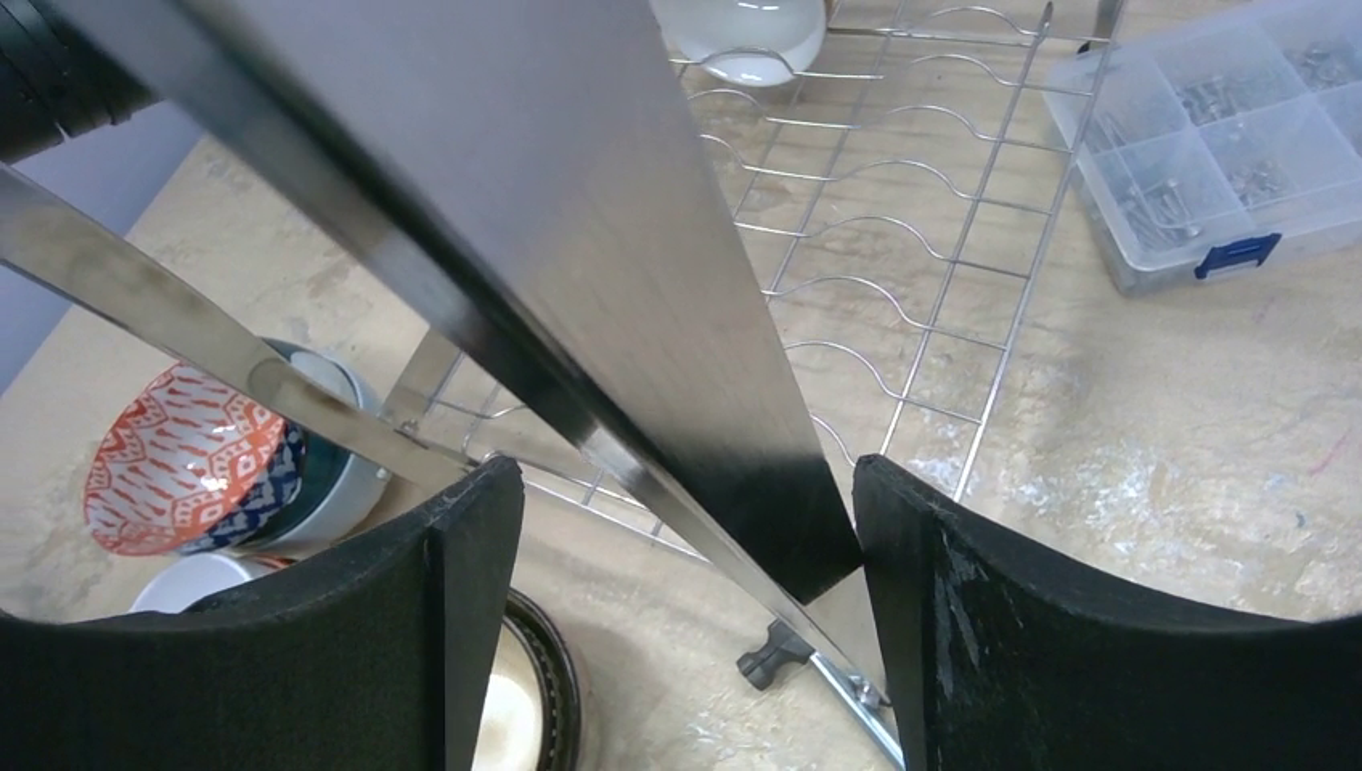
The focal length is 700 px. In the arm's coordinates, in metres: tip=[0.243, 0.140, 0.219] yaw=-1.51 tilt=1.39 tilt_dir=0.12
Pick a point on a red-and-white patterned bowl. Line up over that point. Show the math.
Red-and-white patterned bowl: at (191, 440)
Spot straight below the gripper: (835, 630)
Offset right in the picture ≈ -0.335 m
Offset up in the picture ≈ 0.104 m
Picture right, in the arm's axes = (cos(yaw), sin(yaw)) = (cos(-1.51), sin(-1.51)) = (0.061, -0.998)
Picture up, in the arm's axes = (-sin(yaw), cos(yaw)) = (0.998, 0.061)
Move = offset right * picture right + offset up * picture up = -0.335 * (0.061, -0.998) + 0.104 * (0.998, 0.061) = (0.083, 0.341) m
Target = tip + move = (0.243, 0.140) + (0.083, 0.341) = (0.326, 0.481) m
Length of the move = sqrt(0.083^2 + 0.341^2) = 0.351 m
Already lined up (within 0.02 m)? 0.351 >= 0.02, so no
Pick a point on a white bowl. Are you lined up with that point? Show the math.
White bowl: at (734, 36)
Spot straight below the gripper: (835, 630)
Offset right in the picture ≈ -0.019 m
Offset up in the picture ≈ 0.347 m
Picture right, in the arm's axes = (cos(yaw), sin(yaw)) = (cos(-1.51), sin(-1.51)) = (0.061, -0.998)
Picture up, in the arm's axes = (-sin(yaw), cos(yaw)) = (0.998, 0.061)
Move = offset right * picture right + offset up * picture up = -0.019 * (0.061, -0.998) + 0.347 * (0.998, 0.061) = (0.345, 0.040) m
Target = tip + move = (0.243, 0.140) + (0.345, 0.040) = (0.588, 0.180) m
Length of the move = sqrt(0.345^2 + 0.040^2) = 0.347 m
Lined up (within 0.02 m)? 0.347 >= 0.02, so no
